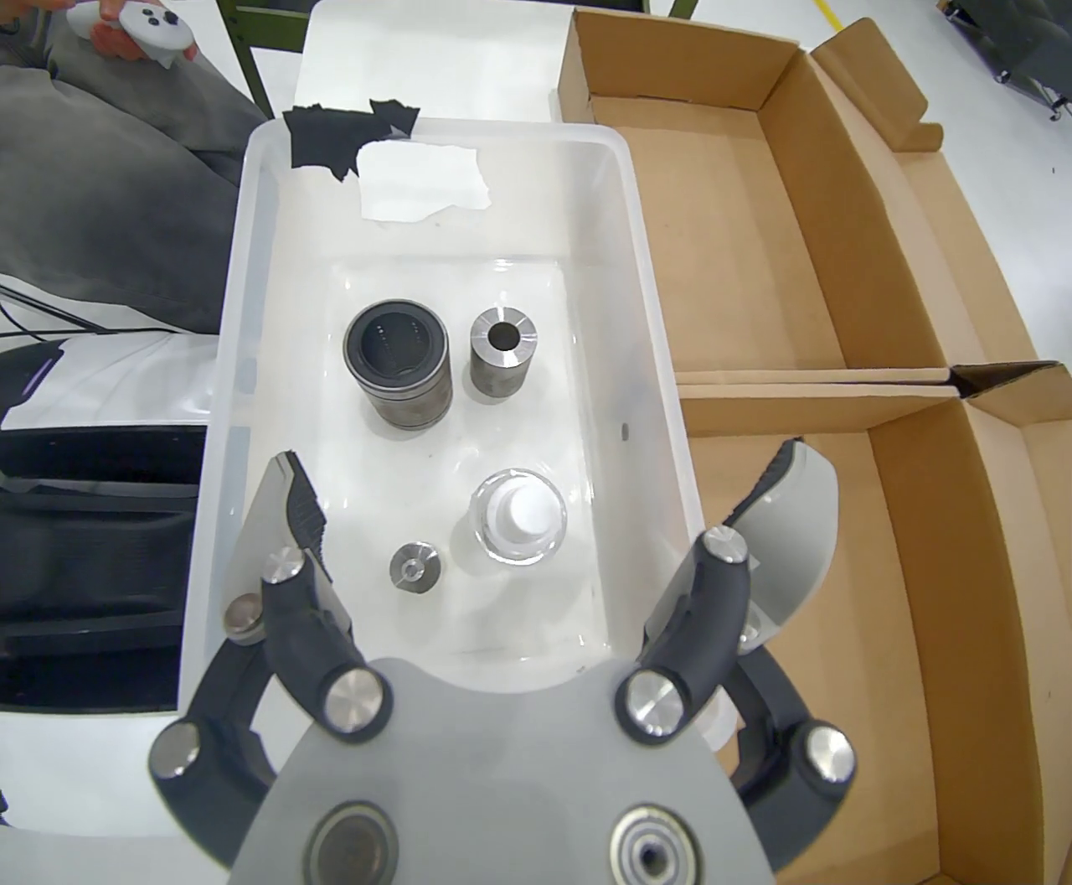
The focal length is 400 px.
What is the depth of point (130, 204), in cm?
39.3
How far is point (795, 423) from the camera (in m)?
0.262
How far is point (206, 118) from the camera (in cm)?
44.1
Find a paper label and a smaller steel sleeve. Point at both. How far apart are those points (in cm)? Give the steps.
Paper label: pixel (423, 178), depth ≈ 23.0 cm
Smaller steel sleeve: pixel (502, 351), depth ≈ 22.4 cm
Offset across the image ≈ 11.3 cm
Depth offset = 23.0 − 22.4 = 0.6 cm
Straight-line distance = √(offset across the image² + depth offset²) = √(11.3² + 0.6²) = 11.3 cm
